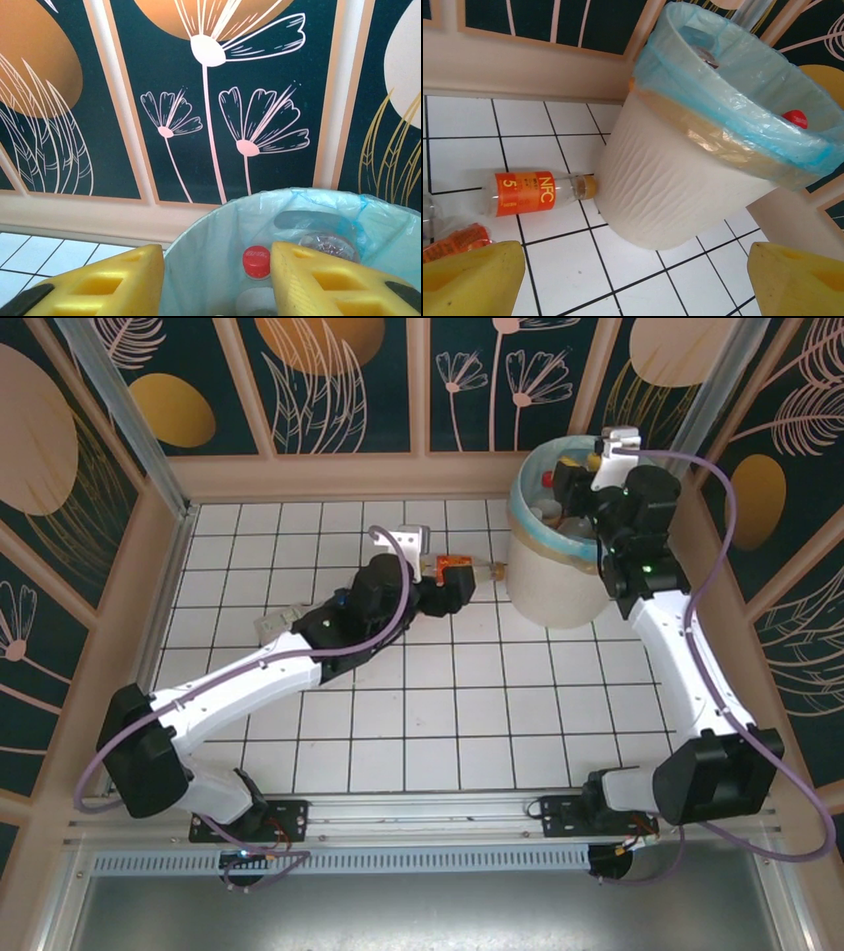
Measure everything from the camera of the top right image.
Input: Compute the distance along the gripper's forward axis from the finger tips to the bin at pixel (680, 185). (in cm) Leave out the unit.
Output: 18.3
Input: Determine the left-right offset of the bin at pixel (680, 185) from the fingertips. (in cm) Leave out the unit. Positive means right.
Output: 5.1
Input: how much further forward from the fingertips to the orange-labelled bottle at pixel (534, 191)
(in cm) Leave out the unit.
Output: 22.4
